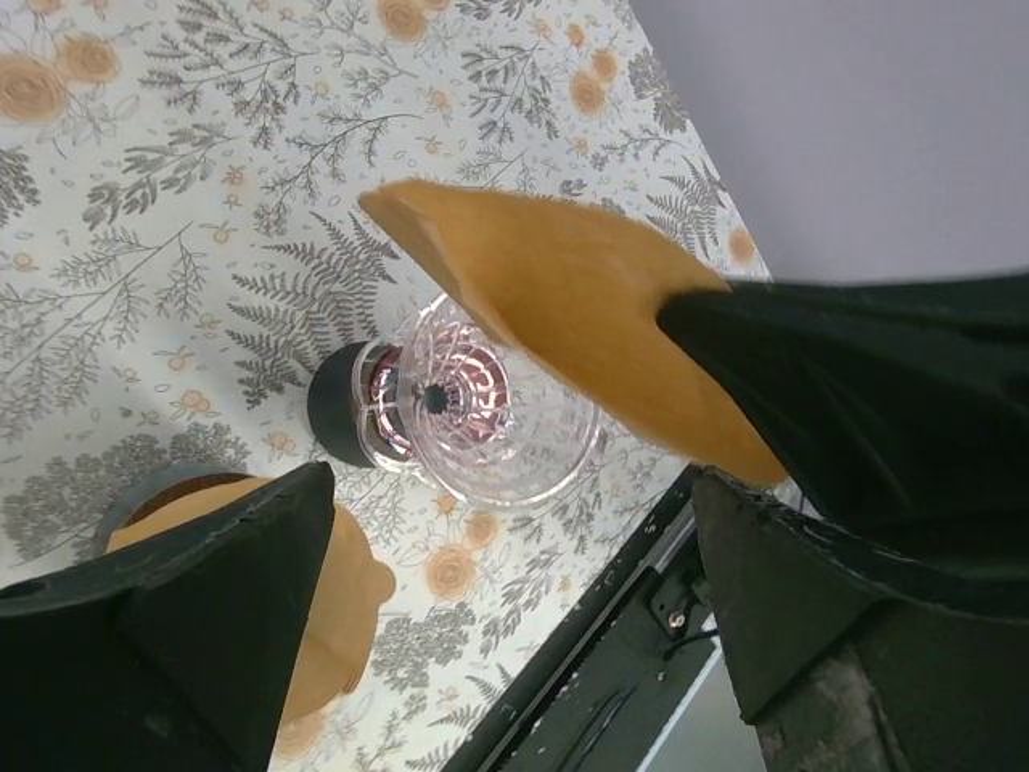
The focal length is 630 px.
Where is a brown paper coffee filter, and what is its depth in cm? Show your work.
Pixel: (563, 280)
Opposite edges: (550, 371), (647, 225)
Span in the image = √((647 − 550)² + (371 − 225)²) = 175 px
Physical span ≈ 4.5 cm
Distance from the camera = focal length × physical span ÷ span in the image = 630 × 4.5 ÷ 175 = 16.2 cm
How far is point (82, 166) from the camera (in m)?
0.373
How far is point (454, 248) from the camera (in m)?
0.159
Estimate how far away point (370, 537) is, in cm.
45.3
